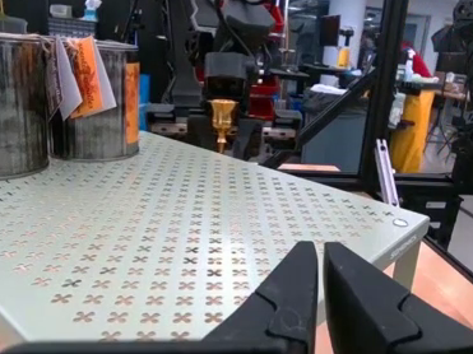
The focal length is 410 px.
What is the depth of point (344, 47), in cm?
421.8
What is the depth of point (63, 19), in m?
5.136
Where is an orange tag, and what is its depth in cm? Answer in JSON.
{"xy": [86, 73], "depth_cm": 29.2}
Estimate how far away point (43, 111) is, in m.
0.294
